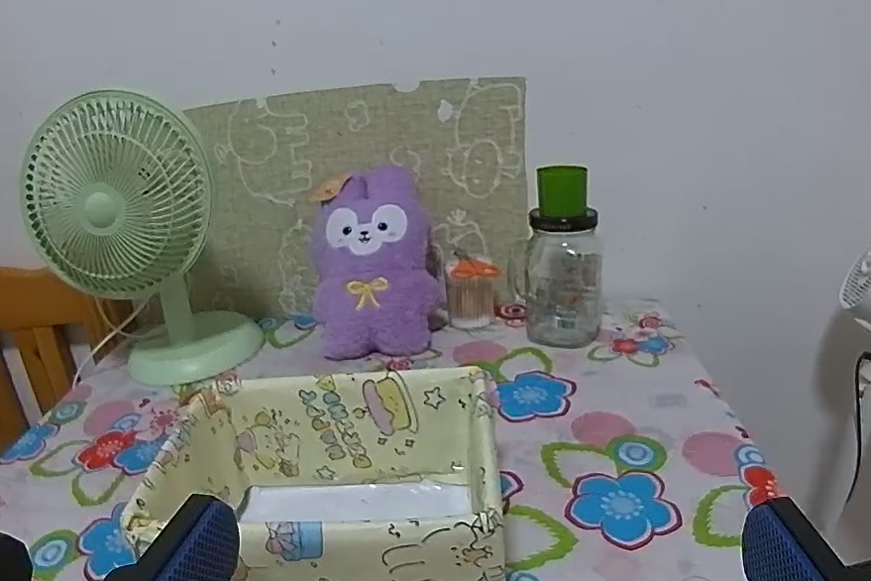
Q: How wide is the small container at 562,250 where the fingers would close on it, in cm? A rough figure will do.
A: approximately 8 cm
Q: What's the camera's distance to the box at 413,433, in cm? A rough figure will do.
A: approximately 41 cm
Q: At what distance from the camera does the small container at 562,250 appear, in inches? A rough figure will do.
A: approximately 24 in
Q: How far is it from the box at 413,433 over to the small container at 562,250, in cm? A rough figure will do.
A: approximately 28 cm
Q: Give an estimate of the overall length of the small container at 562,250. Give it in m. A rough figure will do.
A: approximately 0.19 m
